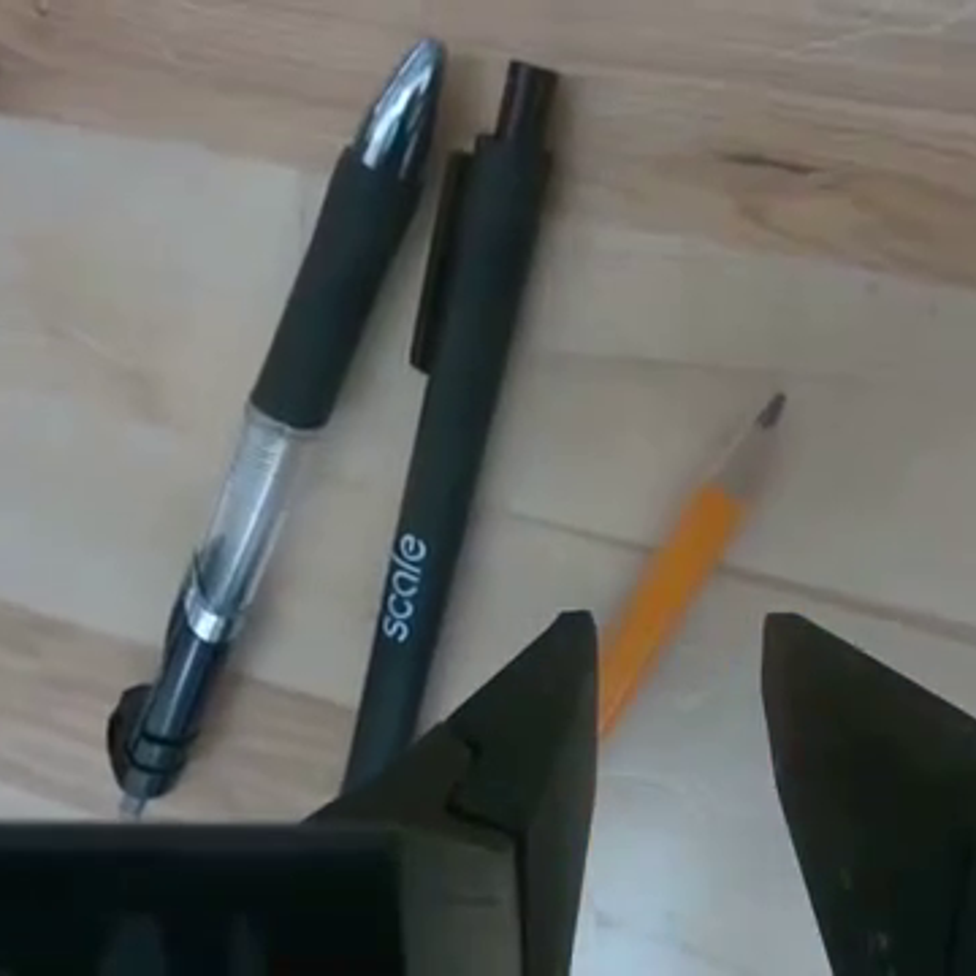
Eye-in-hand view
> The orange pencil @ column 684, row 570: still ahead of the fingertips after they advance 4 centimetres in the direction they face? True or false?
False.
